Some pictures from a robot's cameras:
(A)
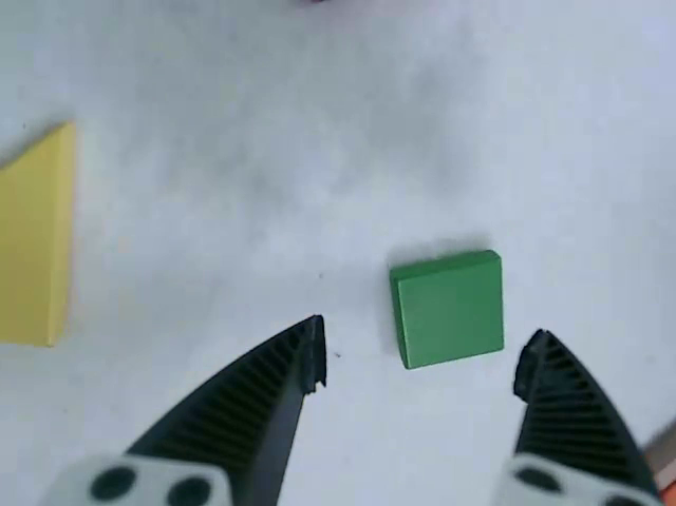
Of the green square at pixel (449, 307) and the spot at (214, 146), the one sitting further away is the green square at pixel (449, 307).
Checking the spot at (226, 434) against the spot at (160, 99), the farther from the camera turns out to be the spot at (160, 99).
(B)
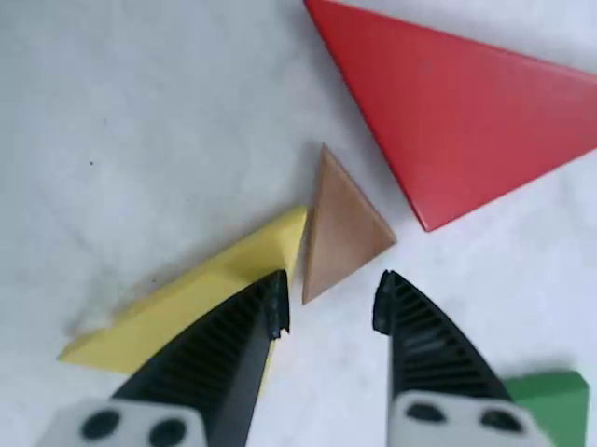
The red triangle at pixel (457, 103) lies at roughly 113 millimetres from the camera.
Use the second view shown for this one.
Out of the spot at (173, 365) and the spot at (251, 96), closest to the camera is the spot at (173, 365).
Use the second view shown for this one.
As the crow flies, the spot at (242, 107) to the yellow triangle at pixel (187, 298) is 63 millimetres.
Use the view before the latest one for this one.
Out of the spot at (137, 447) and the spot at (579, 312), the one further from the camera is the spot at (579, 312).
